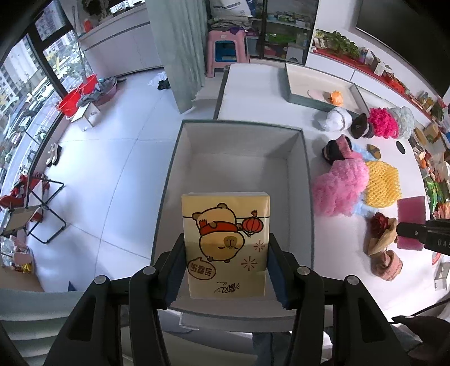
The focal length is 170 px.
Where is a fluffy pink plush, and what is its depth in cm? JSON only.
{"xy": [336, 189], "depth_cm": 23.9}
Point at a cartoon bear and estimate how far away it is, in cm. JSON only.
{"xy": [221, 240], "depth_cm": 9.4}
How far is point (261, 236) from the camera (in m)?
0.095
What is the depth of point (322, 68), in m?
1.260
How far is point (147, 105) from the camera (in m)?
1.234
